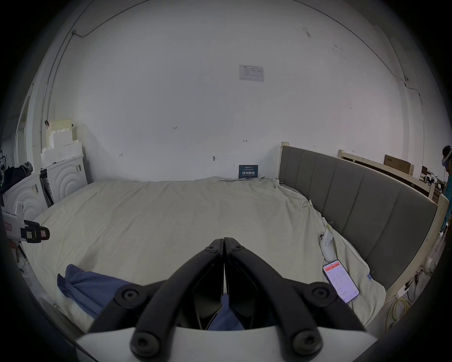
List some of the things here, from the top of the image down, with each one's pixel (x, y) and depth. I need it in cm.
- white paper notice: [252, 73], 91.1 cm
- dark blue sign: [247, 171], 120.6 cm
- white handheld device: [326, 245], 35.5 cm

